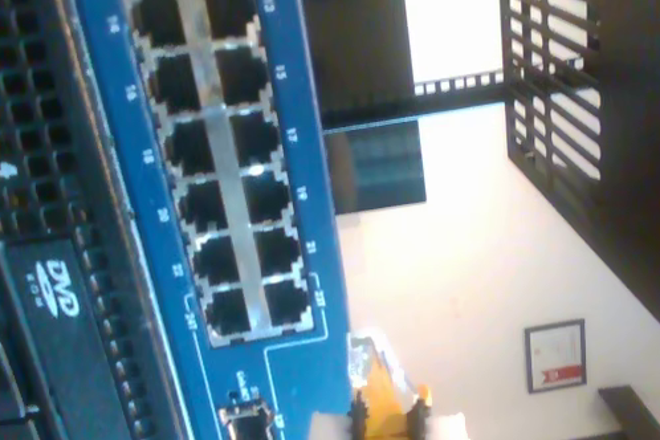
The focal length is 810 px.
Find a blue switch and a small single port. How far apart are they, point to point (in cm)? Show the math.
Blue switch: at (292, 339), depth ≈ 20.2 cm
Small single port: at (247, 430), depth ≈ 21.0 cm
Offset across the image ≈ 2.7 cm
Depth offset = 21.0 - 20.2 = 0.8 cm
Straight-line distance = sqrt(offset across the image^2 + depth offset^2) = sqrt(2.7^2 + 0.8^2) = 2.8 cm
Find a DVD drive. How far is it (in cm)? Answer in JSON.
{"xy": [61, 286], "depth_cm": 17.4}
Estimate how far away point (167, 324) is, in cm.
19.3
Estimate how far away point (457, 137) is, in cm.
318.2
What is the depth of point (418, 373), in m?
3.75
